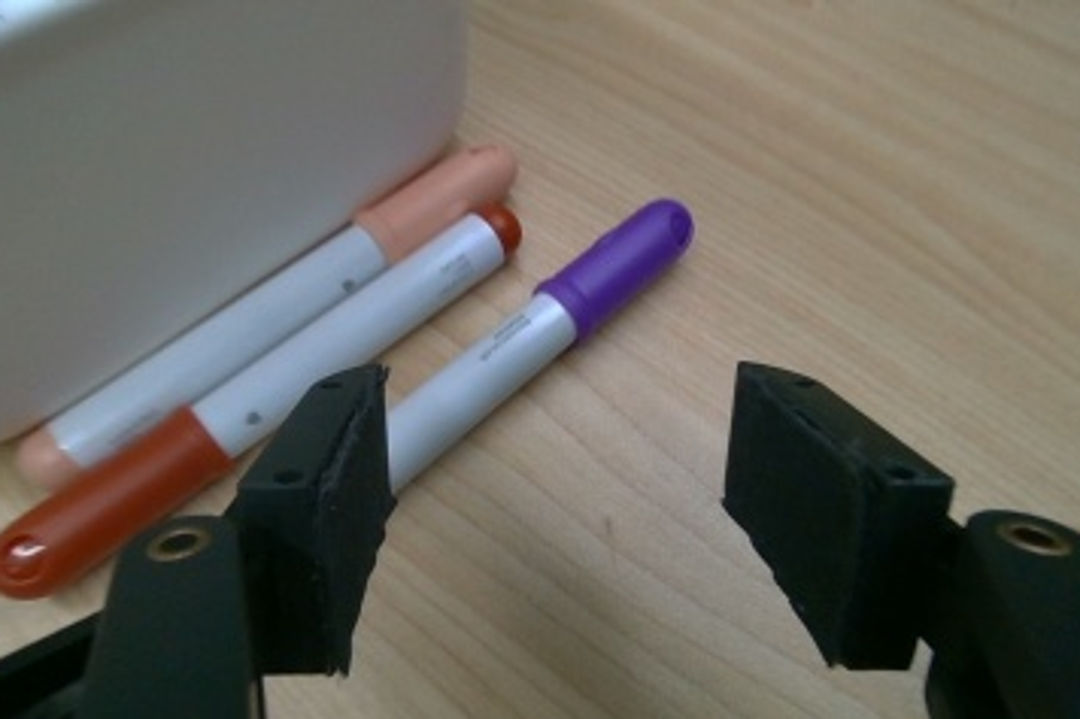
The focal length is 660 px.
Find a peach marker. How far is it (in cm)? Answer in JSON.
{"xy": [271, 313], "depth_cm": 15.0}
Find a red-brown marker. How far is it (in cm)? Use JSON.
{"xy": [250, 417], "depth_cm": 13.9}
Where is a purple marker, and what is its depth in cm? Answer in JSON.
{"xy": [529, 341], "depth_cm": 15.0}
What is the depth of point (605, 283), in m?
0.158
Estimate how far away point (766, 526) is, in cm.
9.0
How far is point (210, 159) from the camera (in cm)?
12.1
